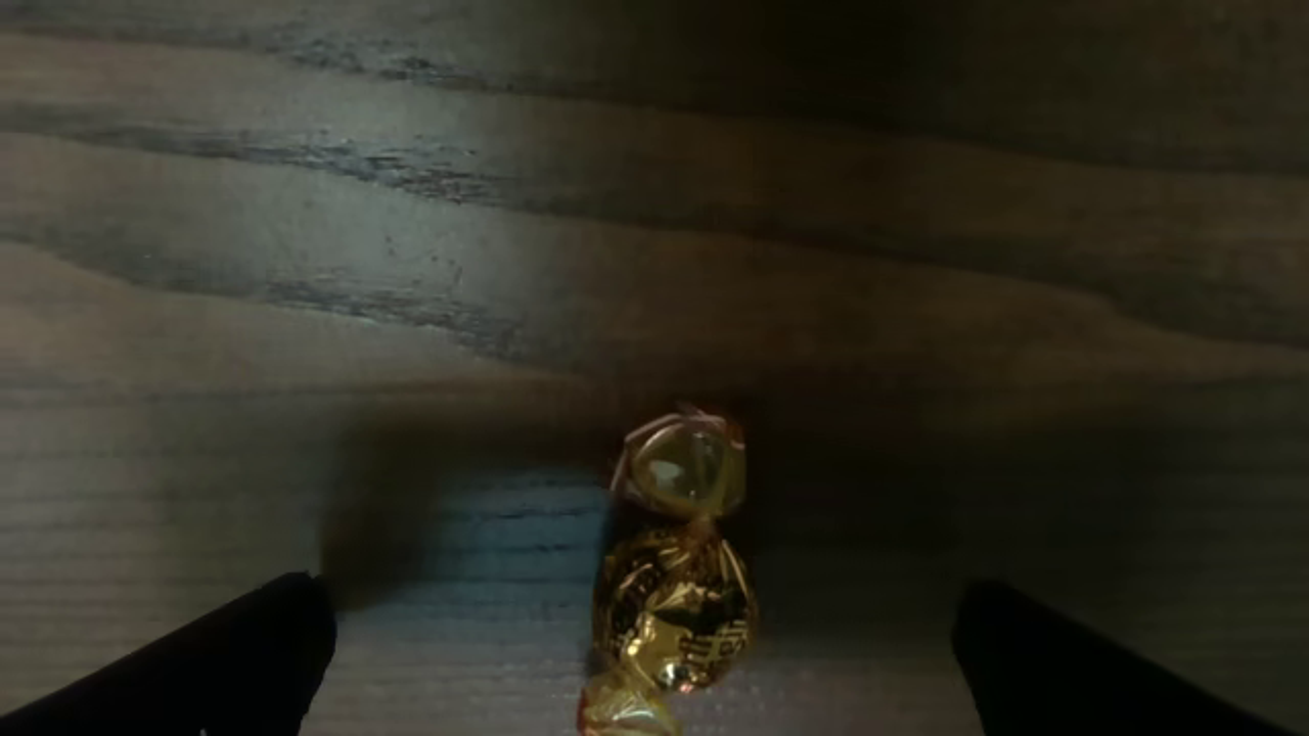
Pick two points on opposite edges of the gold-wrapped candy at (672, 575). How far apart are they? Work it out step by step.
Actual size: about 2.1 cm
Opposite edges: (599, 566), (749, 586)
Size in the image = sqrt((749 - 599)^2 + (586 - 566)^2) = 151 px
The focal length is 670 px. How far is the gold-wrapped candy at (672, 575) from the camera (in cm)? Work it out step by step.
Depth = focal length * actual size / size in the image = 670 * 2.1 / 151 = 9.3 cm
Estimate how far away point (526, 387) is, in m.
0.091
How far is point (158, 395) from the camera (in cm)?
9.1
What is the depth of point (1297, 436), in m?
0.093
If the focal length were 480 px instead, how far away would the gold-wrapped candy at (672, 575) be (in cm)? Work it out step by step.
Depth = focal length * actual size / size in the image = 480 * 2.1 / 151 = 6.7 cm
